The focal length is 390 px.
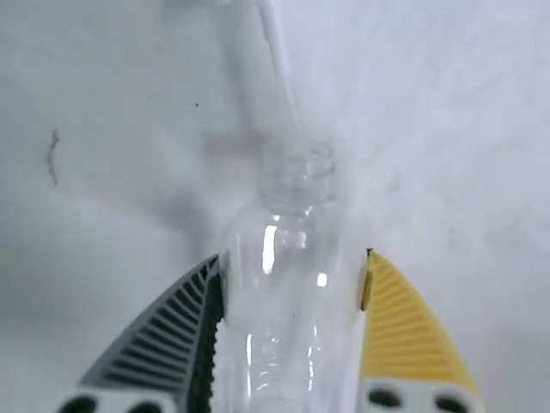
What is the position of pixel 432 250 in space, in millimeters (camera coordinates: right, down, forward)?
(56, 15, 139)

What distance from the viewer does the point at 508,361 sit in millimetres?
167

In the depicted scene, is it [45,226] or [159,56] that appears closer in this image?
[159,56]

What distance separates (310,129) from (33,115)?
80mm

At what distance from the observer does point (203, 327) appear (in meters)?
0.099

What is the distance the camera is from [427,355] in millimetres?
86

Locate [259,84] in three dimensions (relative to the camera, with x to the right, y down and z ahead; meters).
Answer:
(-0.005, -0.035, 0.110)

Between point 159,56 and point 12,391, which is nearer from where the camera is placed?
point 159,56

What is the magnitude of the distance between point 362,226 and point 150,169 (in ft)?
0.232

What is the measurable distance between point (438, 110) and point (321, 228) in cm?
5.0

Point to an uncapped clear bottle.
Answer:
[284, 301]

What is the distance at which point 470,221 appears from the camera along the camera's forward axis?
13.3 centimetres

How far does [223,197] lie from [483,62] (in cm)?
8.5

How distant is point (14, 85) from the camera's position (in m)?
0.107

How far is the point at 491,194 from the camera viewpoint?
0.422 ft

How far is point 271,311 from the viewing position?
138 millimetres

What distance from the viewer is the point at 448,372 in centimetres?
8.0
